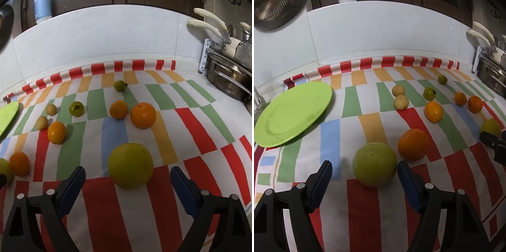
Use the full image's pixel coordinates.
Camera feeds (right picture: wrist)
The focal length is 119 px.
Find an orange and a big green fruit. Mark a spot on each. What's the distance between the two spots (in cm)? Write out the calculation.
Orange: at (413, 144), depth ≈ 12.6 cm
Big green fruit: at (375, 164), depth ≈ 10.3 cm
Offset across the image ≈ 4.8 cm
Depth offset = 12.6 − 10.3 = 2.3 cm
Straight-line distance = √(offset across the image² + depth offset²) = √(4.8² + 2.3²) = 5.3 cm
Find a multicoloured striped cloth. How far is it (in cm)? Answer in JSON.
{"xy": [370, 126], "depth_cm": 19.1}
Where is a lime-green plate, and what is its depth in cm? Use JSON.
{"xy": [292, 114], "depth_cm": 23.4}
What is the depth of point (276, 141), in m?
0.170
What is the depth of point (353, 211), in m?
0.113
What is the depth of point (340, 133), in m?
0.187
